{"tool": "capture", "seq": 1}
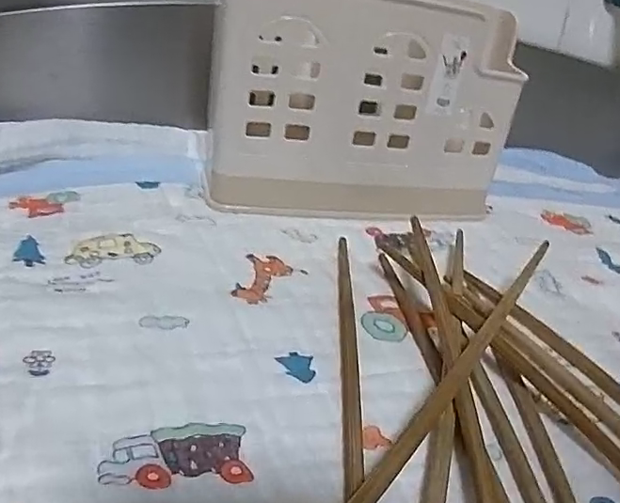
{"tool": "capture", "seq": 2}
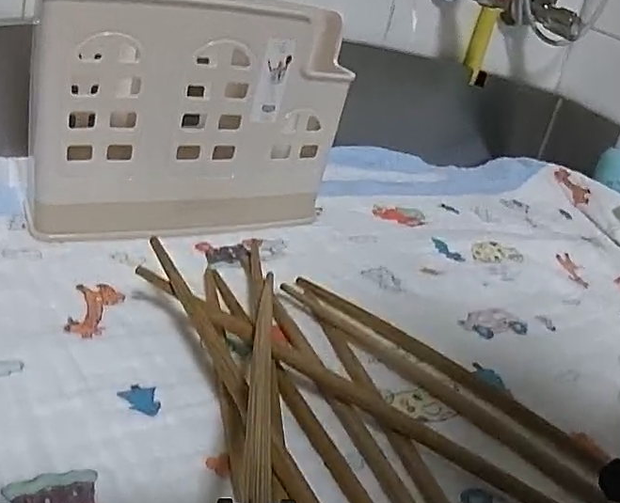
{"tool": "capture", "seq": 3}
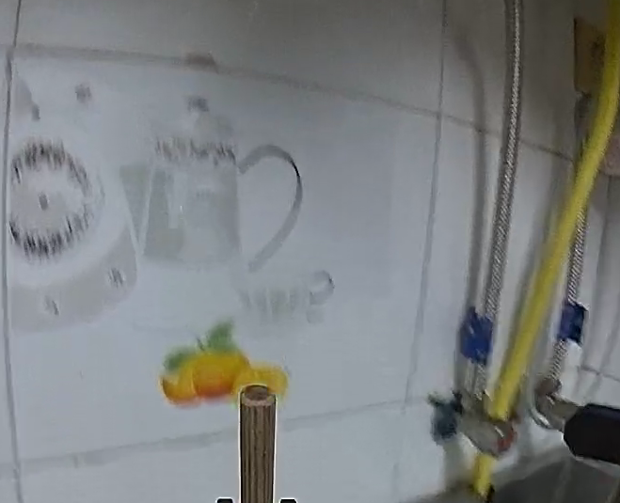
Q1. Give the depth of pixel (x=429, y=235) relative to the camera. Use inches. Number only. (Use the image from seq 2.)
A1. 17.1

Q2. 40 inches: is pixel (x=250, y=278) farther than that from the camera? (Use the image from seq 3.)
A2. No.

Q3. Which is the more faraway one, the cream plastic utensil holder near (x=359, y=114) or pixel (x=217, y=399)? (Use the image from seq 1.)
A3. cream plastic utensil holder near (x=359, y=114)

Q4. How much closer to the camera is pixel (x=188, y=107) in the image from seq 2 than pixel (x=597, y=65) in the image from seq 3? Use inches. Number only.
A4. 11.4

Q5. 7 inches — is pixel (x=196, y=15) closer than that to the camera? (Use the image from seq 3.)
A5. No.

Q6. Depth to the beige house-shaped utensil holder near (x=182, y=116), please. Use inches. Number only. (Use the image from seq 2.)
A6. 12.1

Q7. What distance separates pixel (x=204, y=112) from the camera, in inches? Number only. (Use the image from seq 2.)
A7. 12.4

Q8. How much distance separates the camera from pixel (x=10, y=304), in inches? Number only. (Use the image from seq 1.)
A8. 9.7

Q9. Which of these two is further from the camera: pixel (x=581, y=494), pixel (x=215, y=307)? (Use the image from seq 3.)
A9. pixel (x=581, y=494)

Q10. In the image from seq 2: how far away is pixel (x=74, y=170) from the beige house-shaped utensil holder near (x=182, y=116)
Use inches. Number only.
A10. 2.6

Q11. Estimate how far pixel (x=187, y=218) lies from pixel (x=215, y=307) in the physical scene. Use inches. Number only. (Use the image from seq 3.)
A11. 2.5

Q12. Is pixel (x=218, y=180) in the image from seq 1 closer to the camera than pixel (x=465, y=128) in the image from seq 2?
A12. Yes.

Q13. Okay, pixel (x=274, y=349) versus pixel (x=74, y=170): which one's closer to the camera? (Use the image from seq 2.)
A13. pixel (x=274, y=349)

